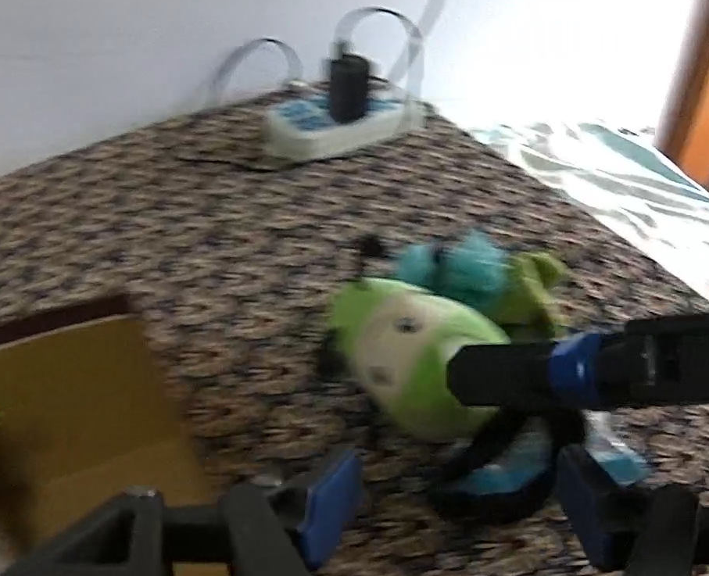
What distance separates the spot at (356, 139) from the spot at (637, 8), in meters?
About 0.850 metres
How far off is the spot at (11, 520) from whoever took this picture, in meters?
About 0.293 metres
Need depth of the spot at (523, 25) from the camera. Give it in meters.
About 0.932 metres
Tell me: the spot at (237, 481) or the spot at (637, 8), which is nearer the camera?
The spot at (237, 481)
